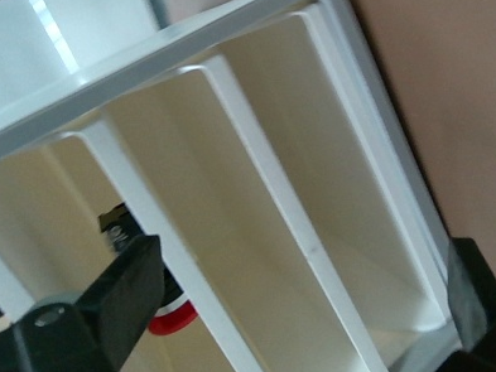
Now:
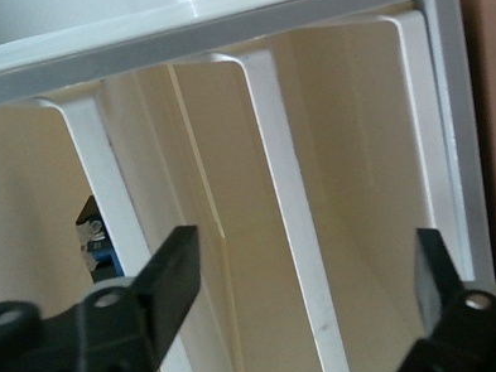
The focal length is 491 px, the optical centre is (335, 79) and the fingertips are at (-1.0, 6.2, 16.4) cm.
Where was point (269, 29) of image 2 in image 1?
[217, 39]
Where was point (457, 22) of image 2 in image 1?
[346, 4]
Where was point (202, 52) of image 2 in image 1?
[173, 67]
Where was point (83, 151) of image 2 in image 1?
[108, 165]
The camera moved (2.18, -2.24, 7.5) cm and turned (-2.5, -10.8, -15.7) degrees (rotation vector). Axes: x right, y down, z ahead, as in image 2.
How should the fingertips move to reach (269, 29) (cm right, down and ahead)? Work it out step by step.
In image 1: (217, 39)
Lens distortion: small
Corrected for the turn = (217, 39) rotated by (2.5, 10.8, 15.7) degrees = (328, 1)
Parallax in x = 328 - 269 = 59 px
Pixels from centre = 328 - 335 = -7 px
Depth = (focal length * move right - pixels from centre * move ahead) / parallax = (491 * 2.18 - (-7) * 7.5) / 59 = (1070.38 - (-52.5)) / 59 = 1122.88 / 59 = 19.0 cm
Right of the camera = (x - centre x) * depth / focal length = (269 - 335) * 19.0 / 491 = -2.6 cm
Down from the camera = (y - centre y) * depth / focal length = (29 - 79) * 19.0 / 491 = -1.9 cm
From the fingertips = (right, down, depth) - fingertips = (-2.6, -1.9, 19.0) - (-1.0, 6.2, 16.4) = (-1.6, -8.1, 2.6) cm
Would closing now pinch that exact spot? no
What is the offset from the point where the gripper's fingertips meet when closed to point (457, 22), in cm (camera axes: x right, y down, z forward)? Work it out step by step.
In image 1: (346, 4)
Lens distortion: small
Corrected for the turn = (346, 4) rotated by (2.5, 10.8, 15.7) degrees = (463, -1)
Parallax in y = -1 - 22 = -23 px
Pixels from centre = -1 - 79 = -80 px
Depth = (focal length * move down - pixels from centre * move ahead) / parallax = (491 * (-2.24) - (-80) * 7.5) / (-23) = (-1099.84 - (-600)) / (-23) = -499.84 / (-23) = 21.7 cm
Right of the camera = (x - centre x) * depth / focal length = (457 - 335) * 21.7 / 491 = 5.4 cm
Down from the camera = (y - centre y) * depth / focal length = (22 - 79) * 21.7 / 491 = -2.5 cm
From the fingertips = (right, down, depth) - fingertips = (5.4, -2.5, 21.7) - (-1.0, 6.2, 16.4) = (6.4, -8.7, 5.3) cm
Would closing now pinch that exact spot? no
